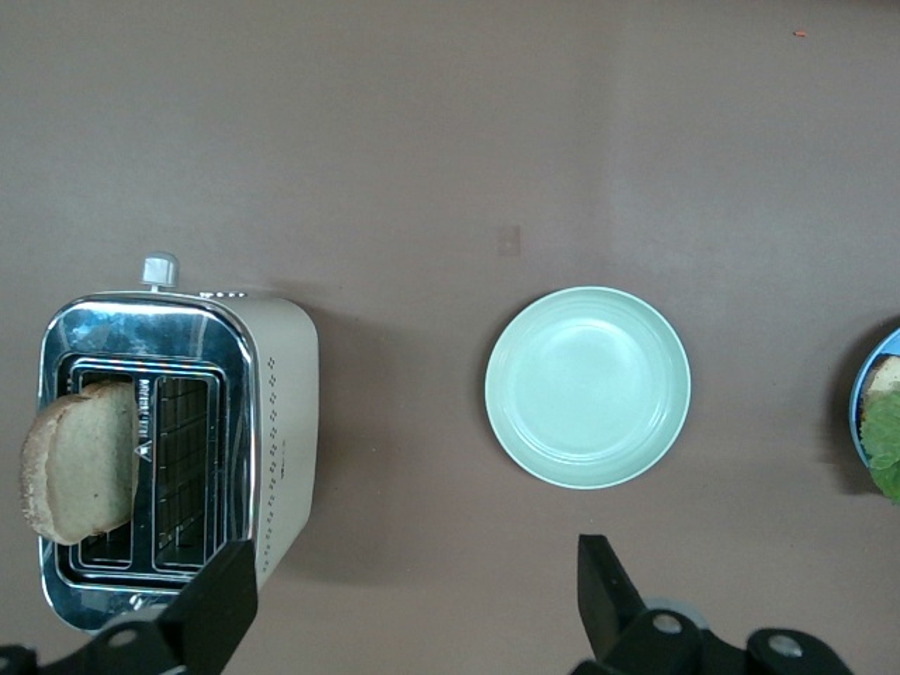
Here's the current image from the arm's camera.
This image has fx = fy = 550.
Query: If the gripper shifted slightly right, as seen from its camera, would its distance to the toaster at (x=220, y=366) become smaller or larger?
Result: larger
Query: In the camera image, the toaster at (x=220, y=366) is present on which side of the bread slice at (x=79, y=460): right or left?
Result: right
